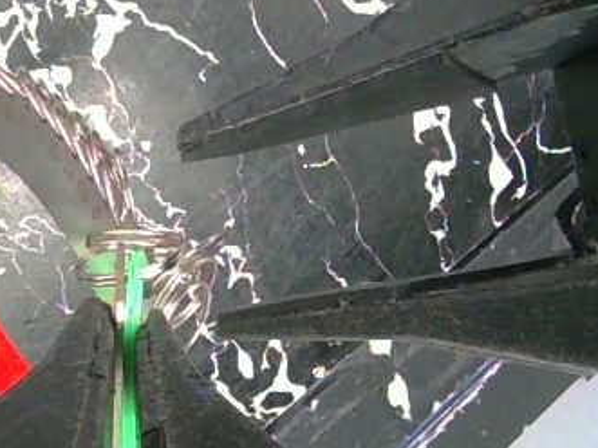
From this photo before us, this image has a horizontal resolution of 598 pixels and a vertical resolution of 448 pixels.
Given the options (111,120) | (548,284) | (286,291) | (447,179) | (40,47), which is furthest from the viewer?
(447,179)

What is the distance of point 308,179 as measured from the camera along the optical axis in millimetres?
343

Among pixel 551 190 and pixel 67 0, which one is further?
pixel 551 190

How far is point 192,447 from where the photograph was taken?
0.259 ft

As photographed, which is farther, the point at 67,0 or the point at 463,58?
the point at 67,0

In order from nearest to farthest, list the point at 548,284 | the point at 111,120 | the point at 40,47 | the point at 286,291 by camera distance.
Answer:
1. the point at 548,284
2. the point at 40,47
3. the point at 111,120
4. the point at 286,291

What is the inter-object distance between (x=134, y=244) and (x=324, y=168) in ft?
0.68

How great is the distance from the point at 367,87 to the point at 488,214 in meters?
0.30

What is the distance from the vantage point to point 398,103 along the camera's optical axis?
0.15 metres

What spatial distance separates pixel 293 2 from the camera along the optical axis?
0.32m

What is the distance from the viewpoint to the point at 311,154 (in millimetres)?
342

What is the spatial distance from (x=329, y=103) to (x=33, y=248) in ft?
0.58

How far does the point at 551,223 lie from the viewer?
450 millimetres

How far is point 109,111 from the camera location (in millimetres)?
281

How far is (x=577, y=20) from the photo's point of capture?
0.393ft

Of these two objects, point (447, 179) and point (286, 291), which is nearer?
point (286, 291)

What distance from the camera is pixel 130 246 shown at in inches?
5.80

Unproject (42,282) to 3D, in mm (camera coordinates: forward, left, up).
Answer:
(279, 95, -22)

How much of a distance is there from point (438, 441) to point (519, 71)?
317 millimetres

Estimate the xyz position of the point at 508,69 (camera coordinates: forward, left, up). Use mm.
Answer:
(143, -35, 26)

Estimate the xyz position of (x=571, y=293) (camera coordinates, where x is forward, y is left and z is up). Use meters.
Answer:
(0.115, -0.036, -0.009)

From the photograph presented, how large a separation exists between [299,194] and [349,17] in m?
0.08

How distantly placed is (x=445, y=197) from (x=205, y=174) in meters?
0.14
